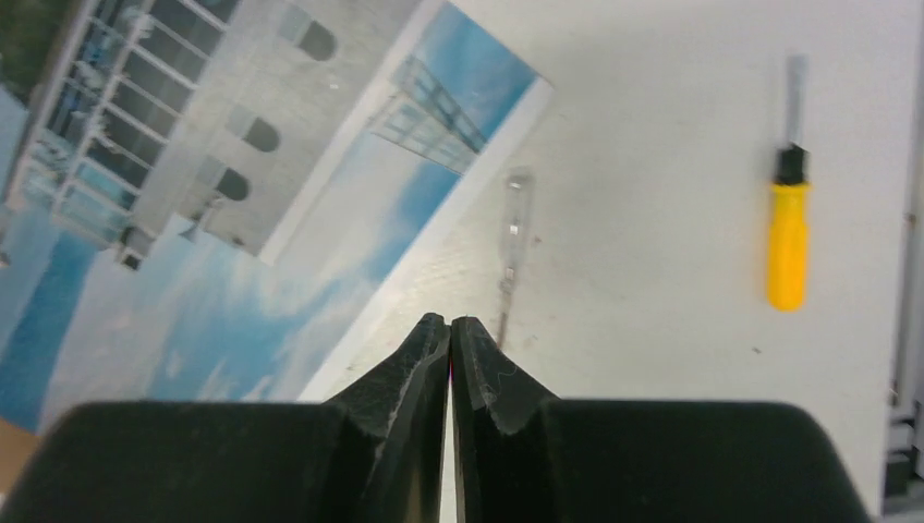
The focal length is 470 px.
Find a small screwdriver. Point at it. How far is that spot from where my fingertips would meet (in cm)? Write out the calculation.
Where the fingertips would meet: at (448, 319), depth ≈ 14.9 cm
Small screwdriver: at (790, 184), depth ≈ 26.6 cm
Forward = object depth - fingertip depth = 26.6 - 14.9 = 11.7 cm
Right of the fingertips ≈ 19.2 cm
Down from the fingertips ≈ -6.1 cm
Distance = √(forward² + right² + down²) = √(11.7² + 19.2² + (-6.1)²) = 23.3 cm
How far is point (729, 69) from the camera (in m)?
0.253
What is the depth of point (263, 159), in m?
0.271
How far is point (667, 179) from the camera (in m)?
0.275
